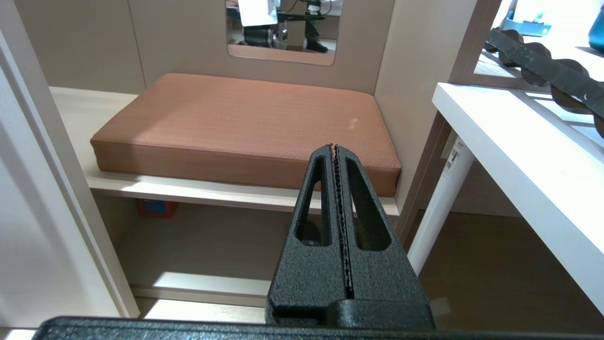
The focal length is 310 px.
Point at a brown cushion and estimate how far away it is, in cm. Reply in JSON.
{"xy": [245, 122], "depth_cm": 75.0}
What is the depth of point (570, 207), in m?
0.254
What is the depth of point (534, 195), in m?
0.278
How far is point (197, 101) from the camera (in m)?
0.827
